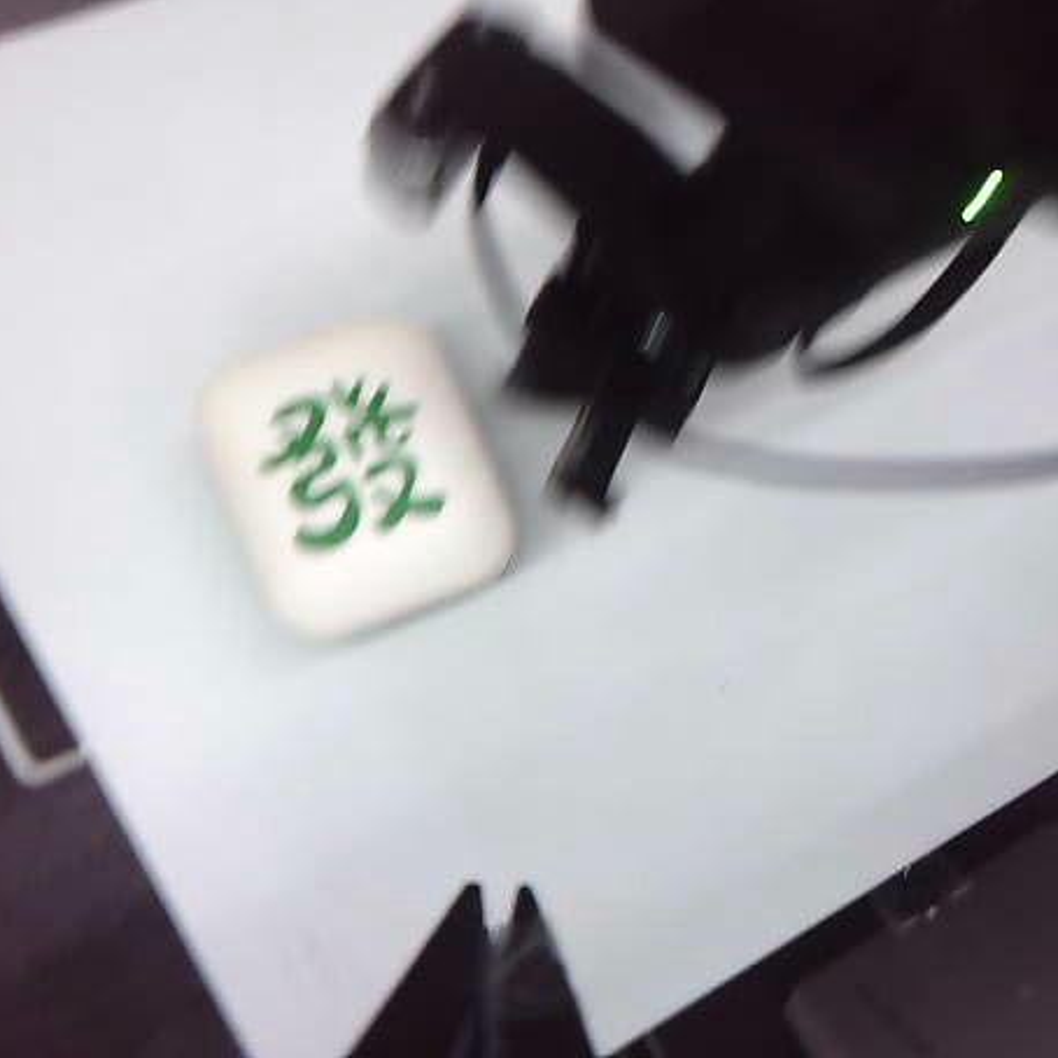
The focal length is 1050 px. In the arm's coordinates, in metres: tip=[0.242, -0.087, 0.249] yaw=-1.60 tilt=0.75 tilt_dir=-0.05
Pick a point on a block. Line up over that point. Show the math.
Block: at (360, 483)
Going straight down, the gripper lands at: (546, 800)
Offset right in the picture ≈ -0.060 m
Offset up in the picture ≈ 0.098 m
Picture right, in the arm's axes = (cos(yaw), sin(yaw)) = (cos(-1.60), sin(-1.60)) = (-0.029, -1.000)
Picture up, in the arm's axes = (-sin(yaw), cos(yaw)) = (1.000, -0.029)
Move = offset right * picture right + offset up * picture up = -0.060 * (-0.029, -1.000) + 0.098 * (1.000, -0.029) = (0.100, 0.057) m
New position = tip + move = (0.242, -0.087) + (0.100, 0.057) = (0.342, -0.030) m
Distance to move = sqrt(0.100^2 + 0.057^2) = 0.115 m
Lined up before moving (within 0.02 m)? 0.115 >= 0.02, so no
